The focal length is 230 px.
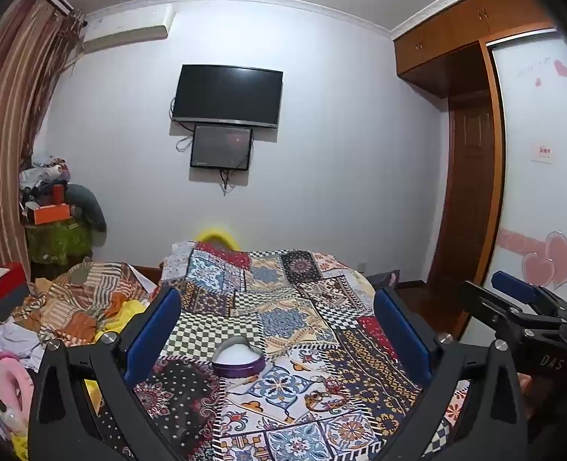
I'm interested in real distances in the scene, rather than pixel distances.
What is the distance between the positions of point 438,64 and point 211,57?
1756 millimetres

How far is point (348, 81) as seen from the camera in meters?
1.519

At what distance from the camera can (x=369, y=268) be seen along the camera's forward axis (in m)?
1.949

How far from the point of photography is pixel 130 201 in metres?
1.401

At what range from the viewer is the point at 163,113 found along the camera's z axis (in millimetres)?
1313

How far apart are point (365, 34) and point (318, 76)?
30.03 inches

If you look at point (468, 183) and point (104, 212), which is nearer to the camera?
point (104, 212)

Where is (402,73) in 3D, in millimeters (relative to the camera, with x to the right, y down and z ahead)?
(1083, -1385, 1514)

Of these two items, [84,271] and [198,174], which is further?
[198,174]

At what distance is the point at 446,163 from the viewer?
6.010 ft

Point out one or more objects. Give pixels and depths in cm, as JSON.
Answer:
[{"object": "wooden wardrobe", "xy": [473, 169], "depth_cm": 148.5}, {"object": "heart-shaped purple box", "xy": [238, 361], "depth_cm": 38.9}, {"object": "TV", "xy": [227, 95], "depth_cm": 132.6}]

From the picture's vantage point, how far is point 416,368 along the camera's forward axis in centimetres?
7.0

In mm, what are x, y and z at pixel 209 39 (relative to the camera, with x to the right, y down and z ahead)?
(-552, -1429, 1228)

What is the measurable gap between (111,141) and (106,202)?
457 millimetres

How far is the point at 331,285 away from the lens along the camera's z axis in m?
0.866

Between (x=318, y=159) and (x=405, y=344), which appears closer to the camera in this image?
(x=405, y=344)

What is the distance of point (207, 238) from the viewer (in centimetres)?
158.9

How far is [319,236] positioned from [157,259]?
4.124ft
